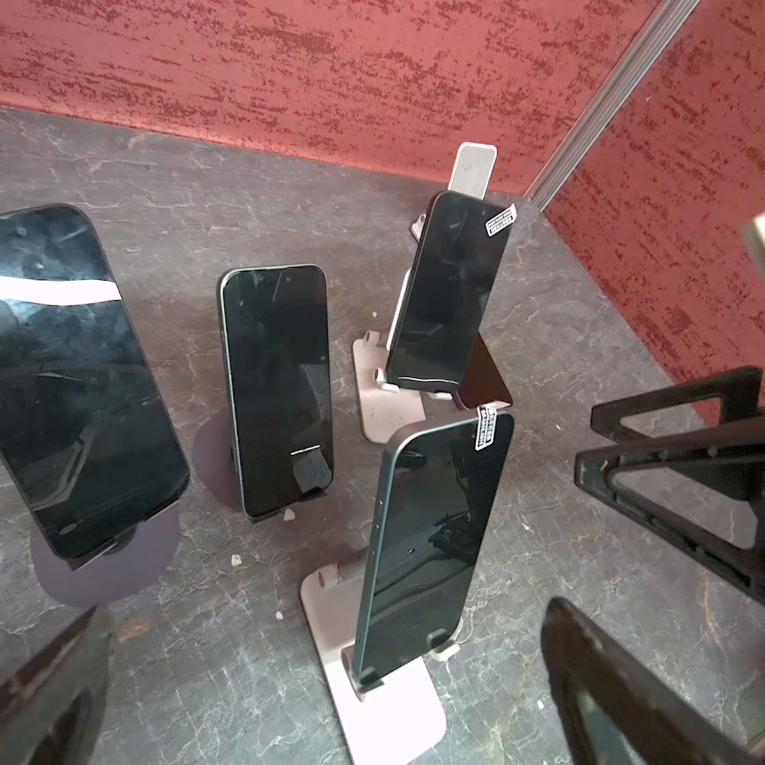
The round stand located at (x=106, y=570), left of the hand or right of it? left
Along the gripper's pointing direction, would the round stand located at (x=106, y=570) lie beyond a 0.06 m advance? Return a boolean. true
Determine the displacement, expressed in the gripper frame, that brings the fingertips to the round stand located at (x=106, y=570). left by 0.135 m, down by 0.127 m, forward by 0.122 m
